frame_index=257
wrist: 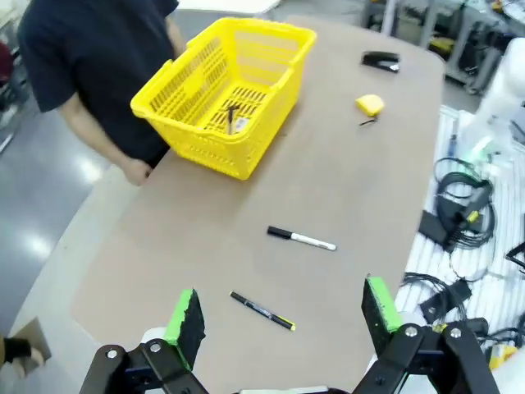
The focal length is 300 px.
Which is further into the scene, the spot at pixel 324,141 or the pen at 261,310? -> spot at pixel 324,141
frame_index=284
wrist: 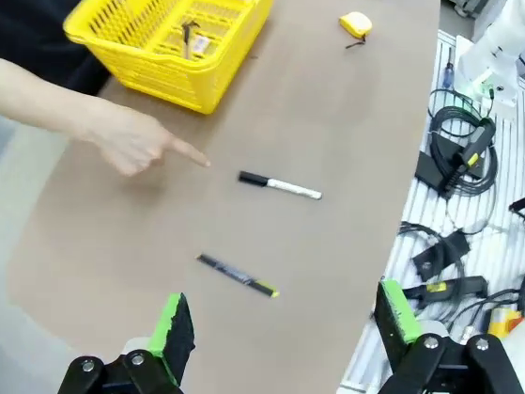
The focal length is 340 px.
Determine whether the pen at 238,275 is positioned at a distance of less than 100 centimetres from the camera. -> yep
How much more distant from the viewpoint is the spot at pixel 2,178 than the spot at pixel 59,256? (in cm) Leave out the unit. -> 93.8
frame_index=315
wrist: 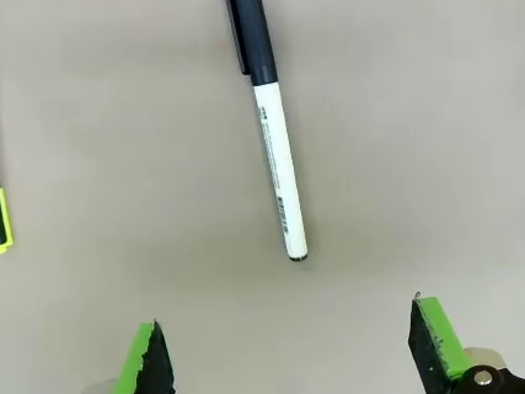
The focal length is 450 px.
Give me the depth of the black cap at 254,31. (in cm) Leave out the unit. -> 18.6
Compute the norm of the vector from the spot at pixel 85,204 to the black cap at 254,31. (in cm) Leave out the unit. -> 12.3
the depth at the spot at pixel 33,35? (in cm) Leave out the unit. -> 19.5
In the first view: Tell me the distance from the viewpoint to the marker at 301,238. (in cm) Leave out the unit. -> 56.5
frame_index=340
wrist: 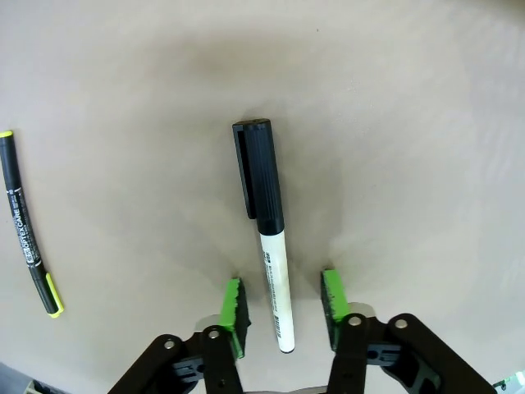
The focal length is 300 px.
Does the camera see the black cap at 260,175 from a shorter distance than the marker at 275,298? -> yep
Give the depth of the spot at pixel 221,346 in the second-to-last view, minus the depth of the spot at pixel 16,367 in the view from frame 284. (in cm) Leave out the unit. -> -92.3
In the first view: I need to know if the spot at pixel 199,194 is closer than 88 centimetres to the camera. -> yep
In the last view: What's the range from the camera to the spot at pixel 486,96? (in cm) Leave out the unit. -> 11.3
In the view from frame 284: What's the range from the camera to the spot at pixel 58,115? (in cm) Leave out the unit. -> 39.3
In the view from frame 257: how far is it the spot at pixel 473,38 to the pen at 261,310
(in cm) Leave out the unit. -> 263.0
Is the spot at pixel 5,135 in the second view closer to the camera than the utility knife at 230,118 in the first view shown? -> nope
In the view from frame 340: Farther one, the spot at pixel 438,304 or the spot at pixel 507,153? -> spot at pixel 438,304
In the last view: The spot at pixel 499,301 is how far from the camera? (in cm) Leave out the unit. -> 16.6
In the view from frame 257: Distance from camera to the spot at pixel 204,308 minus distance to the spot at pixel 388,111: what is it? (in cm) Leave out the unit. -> -18.2
